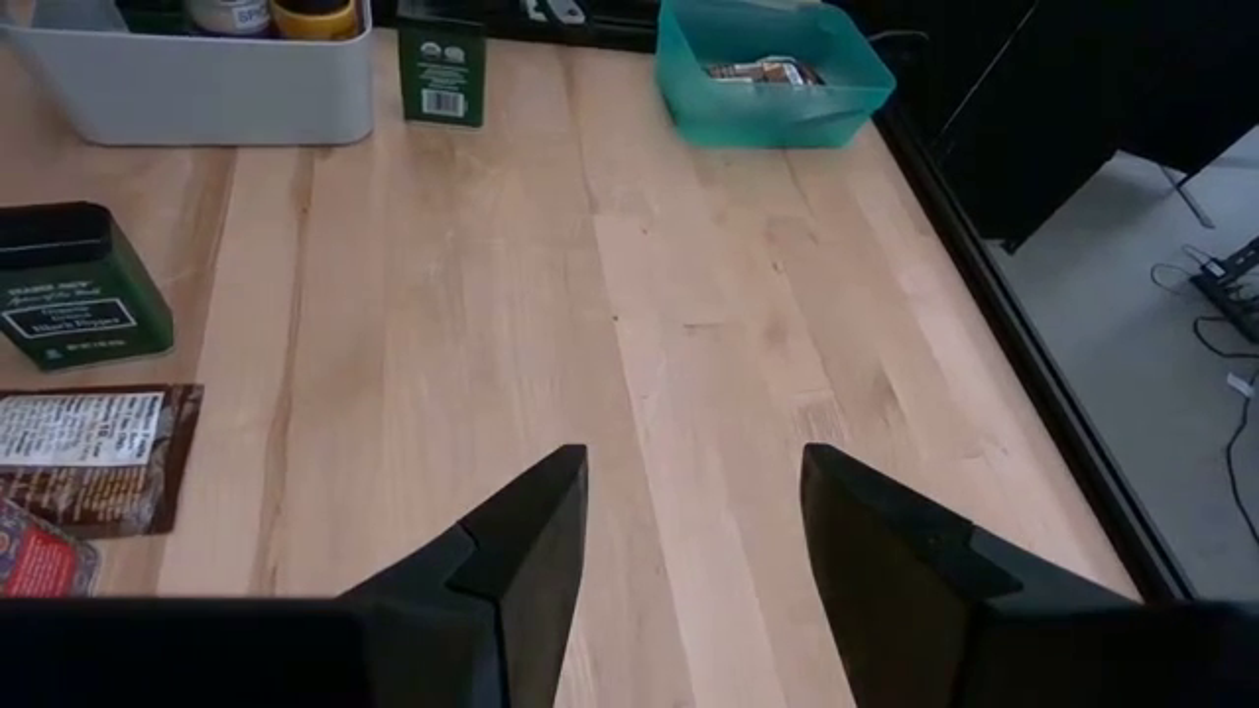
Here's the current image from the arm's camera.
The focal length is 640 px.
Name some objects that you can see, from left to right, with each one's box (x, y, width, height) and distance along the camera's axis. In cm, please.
gray plastic bin: [0, 0, 374, 146], 36.6 cm
brown snack bar: [0, 385, 203, 154], 29.2 cm
brown snack pouch: [0, 500, 100, 98], 23.5 cm
green tin: [0, 203, 173, 169], 28.2 cm
dark green box: [395, 0, 91, 128], 42.2 cm
teal plastic bin: [655, 0, 240, 148], 57.2 cm
brown snack bar: [706, 55, 118, 32], 56.3 cm

